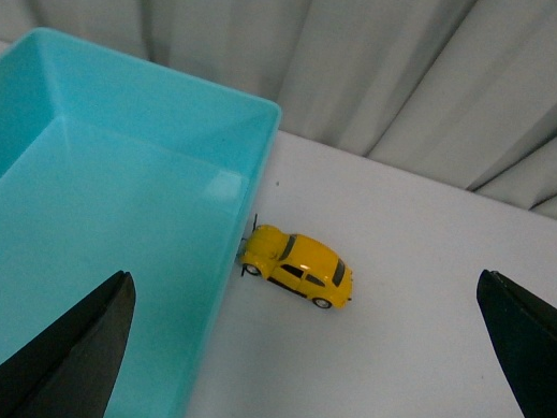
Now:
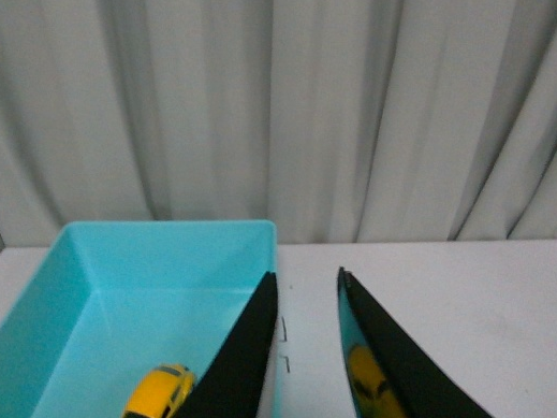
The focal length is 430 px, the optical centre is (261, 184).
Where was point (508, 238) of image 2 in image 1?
[531, 209]
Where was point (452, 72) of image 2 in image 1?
out of view
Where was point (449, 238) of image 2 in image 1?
[469, 187]
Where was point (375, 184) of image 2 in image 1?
[415, 102]
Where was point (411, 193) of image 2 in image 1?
[451, 127]
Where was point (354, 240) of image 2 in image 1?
[365, 154]
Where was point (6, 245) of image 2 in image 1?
out of view
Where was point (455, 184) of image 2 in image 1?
[507, 134]
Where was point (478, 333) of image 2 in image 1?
[455, 299]
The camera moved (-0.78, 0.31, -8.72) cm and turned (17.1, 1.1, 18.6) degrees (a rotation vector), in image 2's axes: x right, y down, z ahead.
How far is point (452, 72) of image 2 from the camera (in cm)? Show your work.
Match in image 1: out of view, so can't triangulate
Depth by eye: about 45.5 cm
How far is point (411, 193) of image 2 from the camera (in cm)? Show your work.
Match in image 1: (451, 127)
Lens distortion: small
With the camera's turn undone = (451, 127) rotated by (-17.1, -1.1, -18.6) degrees = (432, 198)
Parallax in x = 432 - 411 = 21 px
Pixels from centre = 432 - 261 = 171 px
Depth = (focal length * move right - pixels from centre * move ahead) / parallax = (430 * (-0.78) - 171 * (-8.72)) / 21 = (-335.4 - (-1491.12)) / 21 = 1155.72 / 21 = 55.0 cm
